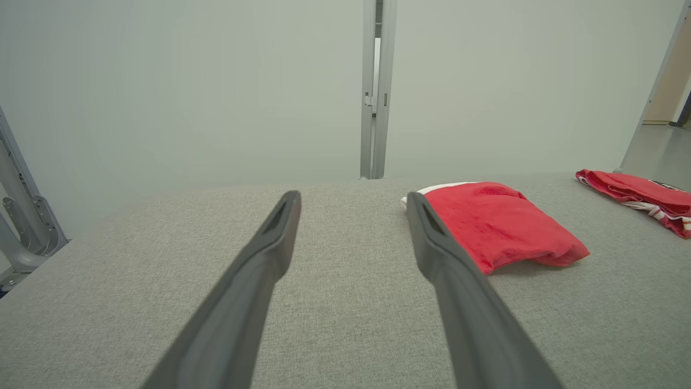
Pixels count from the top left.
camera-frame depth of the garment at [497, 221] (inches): 12.1
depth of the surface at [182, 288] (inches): 10.8
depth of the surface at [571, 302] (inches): 10.1
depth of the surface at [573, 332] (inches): 9.1
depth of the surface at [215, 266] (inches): 11.8
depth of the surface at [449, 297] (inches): 2.8
